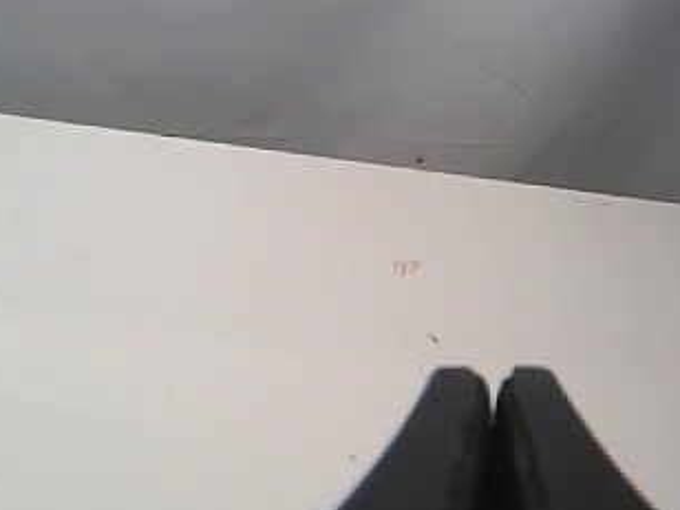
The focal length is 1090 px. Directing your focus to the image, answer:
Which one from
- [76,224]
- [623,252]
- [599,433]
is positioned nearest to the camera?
[599,433]

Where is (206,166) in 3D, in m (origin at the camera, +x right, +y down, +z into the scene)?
(-0.081, -0.054, 0.678)

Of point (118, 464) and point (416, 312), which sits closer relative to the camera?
point (118, 464)

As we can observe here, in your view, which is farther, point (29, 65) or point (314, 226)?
point (29, 65)

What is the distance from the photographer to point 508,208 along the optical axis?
67.7 cm

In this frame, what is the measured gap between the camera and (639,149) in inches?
39.49

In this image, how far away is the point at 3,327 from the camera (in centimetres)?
50.6

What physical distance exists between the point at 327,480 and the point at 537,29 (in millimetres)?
614

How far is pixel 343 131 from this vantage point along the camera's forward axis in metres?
1.003

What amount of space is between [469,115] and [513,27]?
0.092 m

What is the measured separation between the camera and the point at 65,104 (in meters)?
0.997

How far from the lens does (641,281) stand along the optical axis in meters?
0.612

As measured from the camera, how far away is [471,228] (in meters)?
0.645

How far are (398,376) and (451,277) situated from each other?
104 millimetres

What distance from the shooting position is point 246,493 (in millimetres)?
427

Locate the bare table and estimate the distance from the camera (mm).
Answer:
[107,288], 542 mm

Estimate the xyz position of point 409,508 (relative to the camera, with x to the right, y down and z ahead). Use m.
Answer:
(0.005, 0.020, 0.086)

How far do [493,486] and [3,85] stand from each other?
95.4cm
